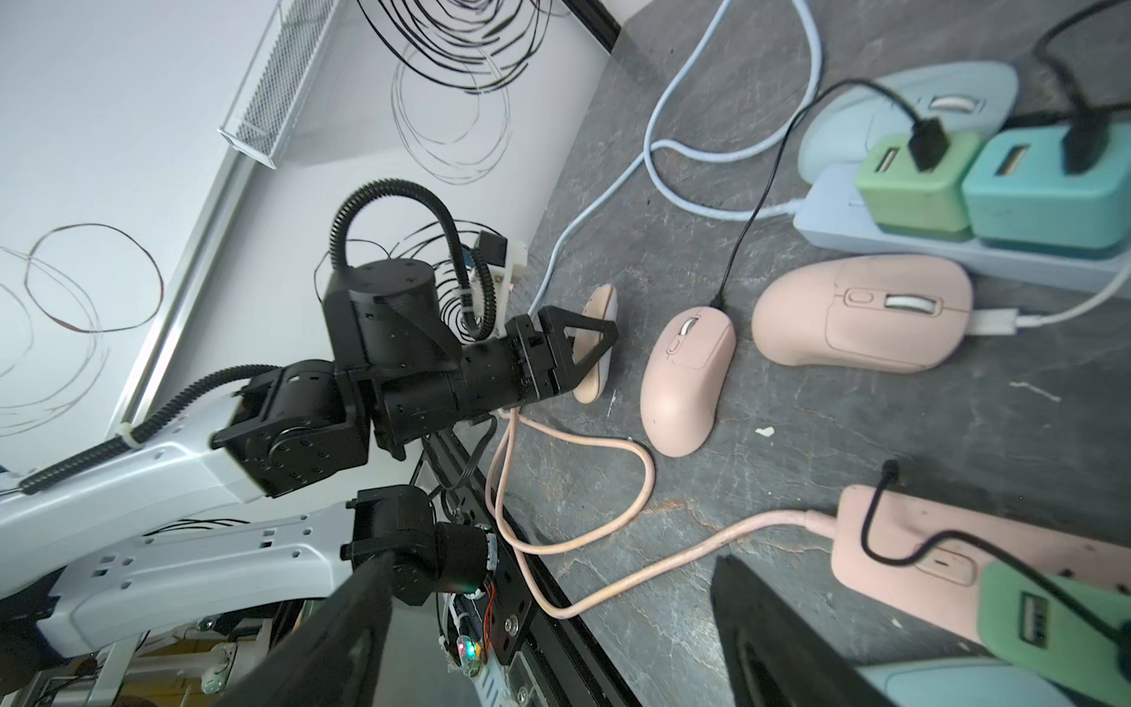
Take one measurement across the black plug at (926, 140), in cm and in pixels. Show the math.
Physical size ~ 2.0 cm
Edge pixels: (917, 120), (937, 164)
Apparent size = sqrt((937 - 917)**2 + (164 - 120)**2) = 48 px
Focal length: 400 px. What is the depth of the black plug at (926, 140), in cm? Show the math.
Distance from the camera = focal length * physical size / apparent size = 400 * 2.0 / 48 = 16.7 cm
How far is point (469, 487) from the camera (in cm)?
52.7
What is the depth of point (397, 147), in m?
0.606
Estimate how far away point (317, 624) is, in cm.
7.1
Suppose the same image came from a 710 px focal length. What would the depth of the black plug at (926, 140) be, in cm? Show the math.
Distance from the camera = focal length * physical size / apparent size = 710 * 2.0 / 48 = 29.6 cm
